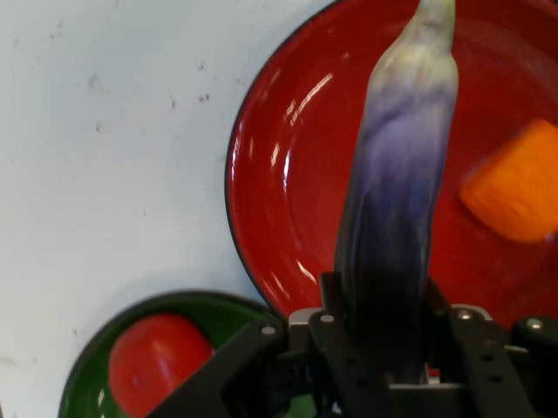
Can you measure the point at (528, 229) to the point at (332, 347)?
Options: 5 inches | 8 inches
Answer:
8 inches
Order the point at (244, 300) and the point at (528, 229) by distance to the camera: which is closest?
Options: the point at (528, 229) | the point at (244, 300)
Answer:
the point at (528, 229)
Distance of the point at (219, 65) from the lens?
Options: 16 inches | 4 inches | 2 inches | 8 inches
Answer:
16 inches
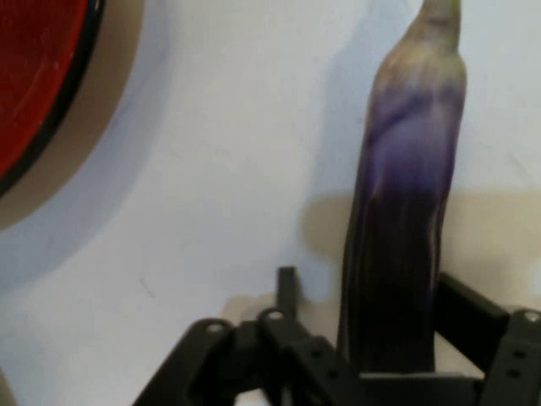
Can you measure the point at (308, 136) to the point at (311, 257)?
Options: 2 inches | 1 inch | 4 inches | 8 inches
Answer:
2 inches
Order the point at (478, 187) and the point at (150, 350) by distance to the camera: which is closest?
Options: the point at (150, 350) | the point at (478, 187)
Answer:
the point at (478, 187)
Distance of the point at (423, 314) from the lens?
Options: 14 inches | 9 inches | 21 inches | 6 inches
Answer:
6 inches
